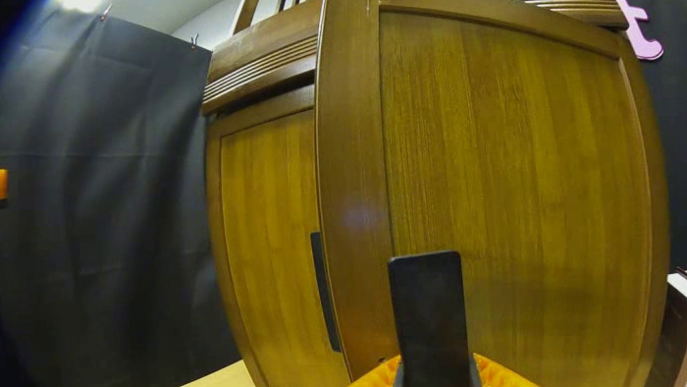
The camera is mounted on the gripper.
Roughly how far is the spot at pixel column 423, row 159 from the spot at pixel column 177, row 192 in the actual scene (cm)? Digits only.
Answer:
112.5
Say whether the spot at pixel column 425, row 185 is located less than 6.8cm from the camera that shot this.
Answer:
Nope
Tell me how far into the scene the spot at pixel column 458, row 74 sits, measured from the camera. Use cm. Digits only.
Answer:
16.2
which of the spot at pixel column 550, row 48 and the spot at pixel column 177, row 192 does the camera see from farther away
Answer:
spot at pixel column 177, row 192
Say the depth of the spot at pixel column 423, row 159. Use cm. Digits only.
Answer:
16.1
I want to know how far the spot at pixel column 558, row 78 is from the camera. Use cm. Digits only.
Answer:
16.2
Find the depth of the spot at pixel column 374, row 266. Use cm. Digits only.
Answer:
15.5
